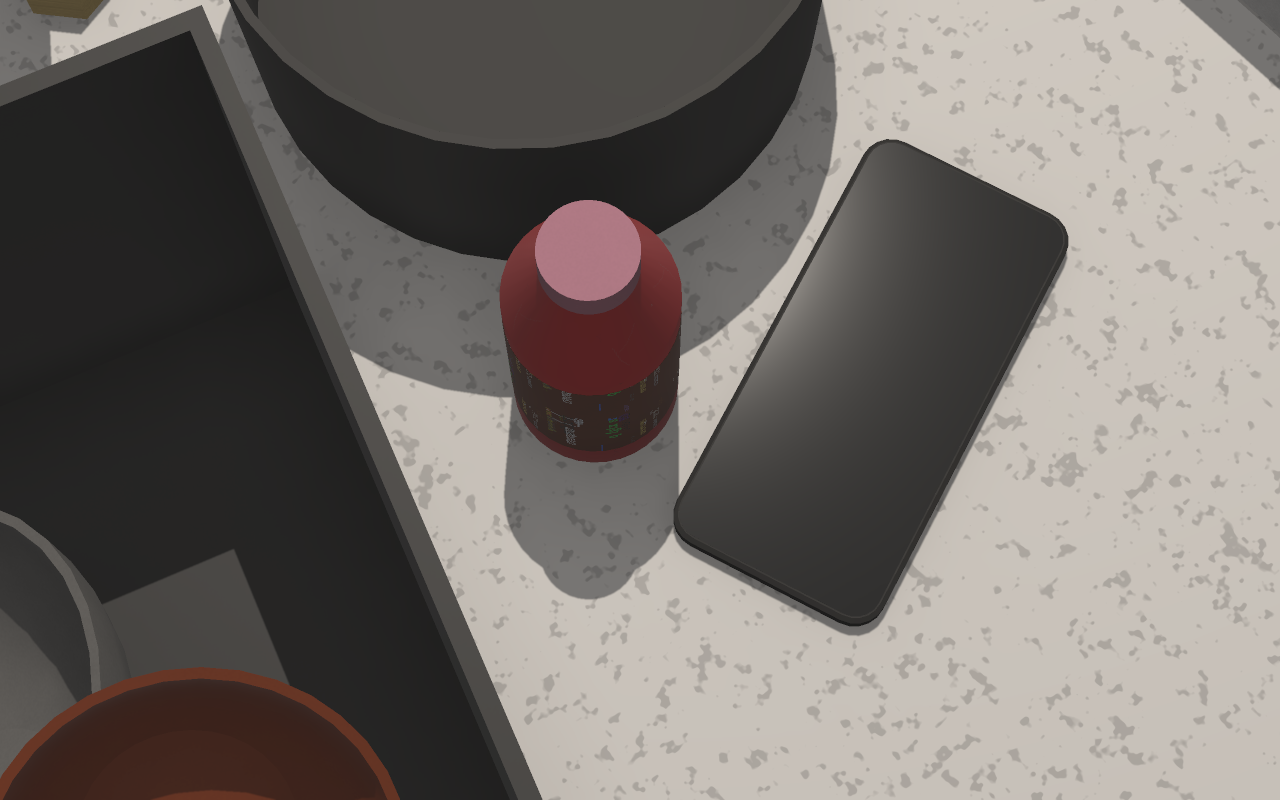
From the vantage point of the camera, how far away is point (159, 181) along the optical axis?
2.650 ft

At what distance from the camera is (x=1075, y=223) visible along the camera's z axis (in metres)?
0.94

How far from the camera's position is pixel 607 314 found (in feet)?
2.66

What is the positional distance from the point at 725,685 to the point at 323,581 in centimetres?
13.3

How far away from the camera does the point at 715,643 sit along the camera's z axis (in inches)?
35.68

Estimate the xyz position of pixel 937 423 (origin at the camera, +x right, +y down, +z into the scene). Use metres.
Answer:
(0.097, 0.008, 0.917)

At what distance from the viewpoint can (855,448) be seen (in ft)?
3.00

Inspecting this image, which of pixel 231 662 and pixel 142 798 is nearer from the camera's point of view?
pixel 142 798

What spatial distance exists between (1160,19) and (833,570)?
22.5 cm

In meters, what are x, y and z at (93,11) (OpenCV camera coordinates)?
(-0.187, -0.133, 0.964)

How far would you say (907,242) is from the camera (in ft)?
3.06

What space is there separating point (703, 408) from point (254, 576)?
15.6 cm

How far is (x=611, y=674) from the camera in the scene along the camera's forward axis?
0.90 metres

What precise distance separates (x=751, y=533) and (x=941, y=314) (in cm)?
9.7

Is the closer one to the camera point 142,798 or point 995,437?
point 142,798

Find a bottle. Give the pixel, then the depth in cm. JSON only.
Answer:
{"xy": [592, 331], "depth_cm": 81.4}

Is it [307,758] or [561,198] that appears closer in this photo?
[307,758]

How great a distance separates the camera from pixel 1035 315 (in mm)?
935
